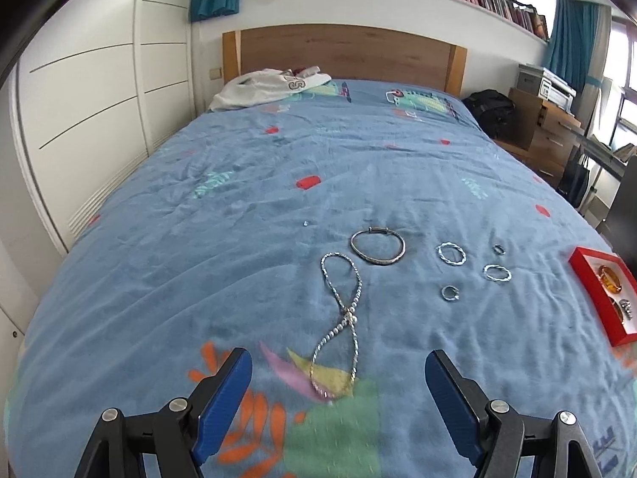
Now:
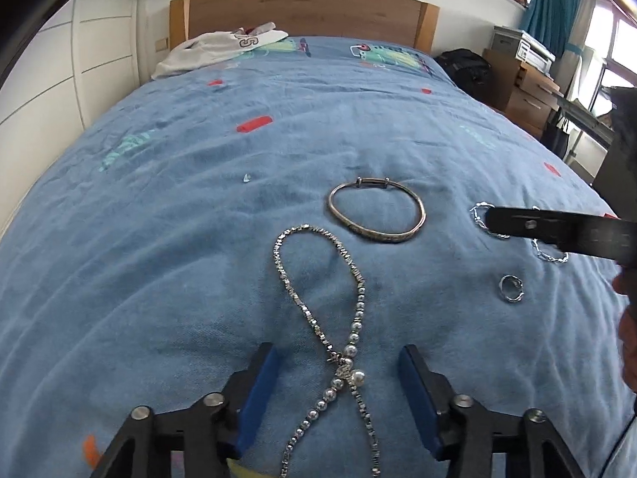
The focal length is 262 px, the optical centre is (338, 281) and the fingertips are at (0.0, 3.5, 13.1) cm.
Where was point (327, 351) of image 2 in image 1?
[341, 308]
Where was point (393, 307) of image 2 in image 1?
[375, 294]
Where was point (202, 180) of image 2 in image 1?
[279, 221]
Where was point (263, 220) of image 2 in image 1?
[315, 248]
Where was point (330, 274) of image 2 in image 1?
[346, 276]
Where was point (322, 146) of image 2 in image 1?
[351, 204]
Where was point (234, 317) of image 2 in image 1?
[300, 289]
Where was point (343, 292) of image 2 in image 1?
[352, 284]
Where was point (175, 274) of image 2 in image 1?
[269, 270]
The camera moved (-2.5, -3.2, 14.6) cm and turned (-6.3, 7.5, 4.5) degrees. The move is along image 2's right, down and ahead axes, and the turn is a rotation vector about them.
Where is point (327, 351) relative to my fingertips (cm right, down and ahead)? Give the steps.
In image 1: (341, 308)
Lens distortion: small
Without the rotation = (341, 308) rotated by (6.3, -7.5, -4.5) degrees = (308, 280)
Disparity in y = 280 − 351 = -71 px
Pixels from centre = 280 − 281 = -1 px
Depth = (focal length × move down − pixels from centre × move ahead) / disparity = (262 × (-3.2) − (-1) × 14.6) / (-71) = (-838.4 − (-14.6)) / (-71) = -823.8 / (-71) = 11.6 cm
Right of the camera = (x − centre x) × depth / focal length = (327 − 338) × 11.6 / 262 = -0.5 cm
Down from the camera = (y − centre y) × depth / focal length = (351 − 281) × 11.6 / 262 = 3.1 cm
From the fingertips = (right, down, depth) − fingertips = (-0.5, 3.1, 11.6) − (0.0, 3.5, 13.1) = (-0.5, -0.4, -1.5) cm
If I closed now, would that point be between the fingertips? yes
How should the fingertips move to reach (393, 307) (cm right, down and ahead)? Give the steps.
In image 1: (375, 294)
Lens distortion: small
Without the rotation = (375, 294) rotated by (6.3, -7.5, -4.5) degrees = (340, 264)
Disparity in x = 340 − 393 = -53 px
Pixels from centre = 340 − 338 = 2 px
Depth = (focal length × move right − pixels from centre × move ahead) / disparity = (262 × (-2.5) − 2 × 14.6) / (-53) = (-655 − 29.2) / (-53) = -684.2 / (-53) = 12.9 cm
Right of the camera = (x − centre x) × depth / focal length = (393 − 338) × 12.9 / 262 = 2.7 cm
Down from the camera = (y − centre y) × depth / focal length = (307 − 281) × 12.9 / 262 = 1.3 cm
From the fingertips = (right, down, depth) − fingertips = (2.7, 1.3, 12.9) − (0.0, 3.5, 13.1) = (2.7, -2.2, -0.2) cm
If I closed now, would that point be between the fingertips? no
